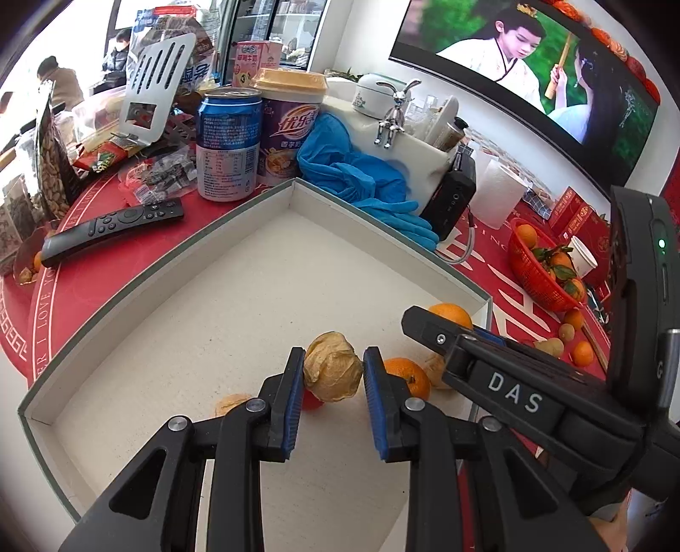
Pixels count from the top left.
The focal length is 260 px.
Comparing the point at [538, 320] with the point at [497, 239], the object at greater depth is the point at [497, 239].
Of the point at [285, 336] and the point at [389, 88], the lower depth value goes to the point at [285, 336].
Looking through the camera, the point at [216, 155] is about 19.4 centimeters away.
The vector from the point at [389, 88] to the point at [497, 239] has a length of 28.7 centimeters.
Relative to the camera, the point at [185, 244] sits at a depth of 14.9 centimeters.
